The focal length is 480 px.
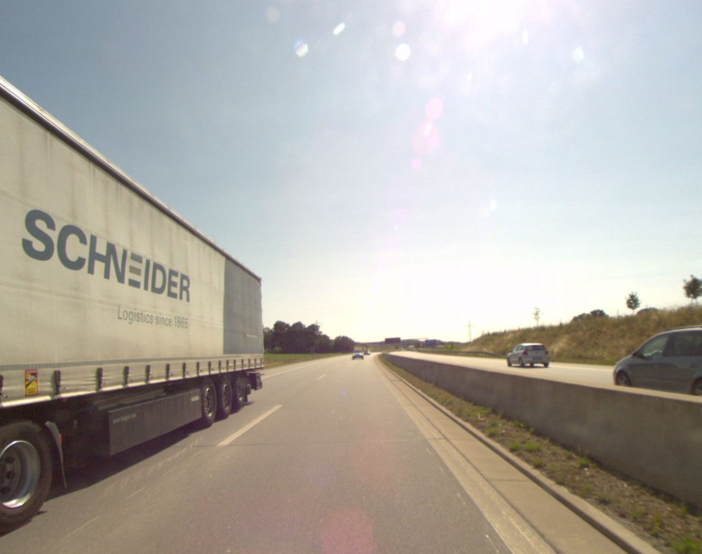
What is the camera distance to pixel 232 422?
11.1 metres

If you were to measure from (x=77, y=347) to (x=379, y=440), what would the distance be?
16.6ft

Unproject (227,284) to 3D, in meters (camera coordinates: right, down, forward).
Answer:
(-3.00, 0.24, 11.67)

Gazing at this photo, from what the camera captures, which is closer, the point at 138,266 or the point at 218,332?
the point at 138,266

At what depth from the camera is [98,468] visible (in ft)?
22.5

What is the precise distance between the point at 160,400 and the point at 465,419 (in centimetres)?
611

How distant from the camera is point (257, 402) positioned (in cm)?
1539

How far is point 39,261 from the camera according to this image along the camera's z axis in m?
4.86

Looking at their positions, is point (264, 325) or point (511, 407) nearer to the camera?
point (511, 407)

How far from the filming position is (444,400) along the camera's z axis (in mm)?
13742

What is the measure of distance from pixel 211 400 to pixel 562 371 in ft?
63.8

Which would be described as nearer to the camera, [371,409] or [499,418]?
[499,418]

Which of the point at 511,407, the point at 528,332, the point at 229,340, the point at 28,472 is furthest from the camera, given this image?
the point at 528,332

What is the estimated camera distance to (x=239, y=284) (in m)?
12.8

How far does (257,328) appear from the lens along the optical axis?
47.7 feet

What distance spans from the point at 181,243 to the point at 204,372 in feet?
8.23

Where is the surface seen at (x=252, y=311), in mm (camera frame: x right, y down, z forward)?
(-2936, 1059, 14123)

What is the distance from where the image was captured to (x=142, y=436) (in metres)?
6.62

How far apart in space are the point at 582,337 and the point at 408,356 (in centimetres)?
2118

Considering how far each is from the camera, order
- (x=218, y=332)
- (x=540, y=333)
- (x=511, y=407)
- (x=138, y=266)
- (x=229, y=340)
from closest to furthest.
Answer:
(x=138, y=266), (x=511, y=407), (x=218, y=332), (x=229, y=340), (x=540, y=333)

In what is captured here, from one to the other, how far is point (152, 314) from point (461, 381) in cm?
958

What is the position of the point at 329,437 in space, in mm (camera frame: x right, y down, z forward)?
(-434, 3033, 8745)

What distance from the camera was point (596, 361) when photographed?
31.1 meters
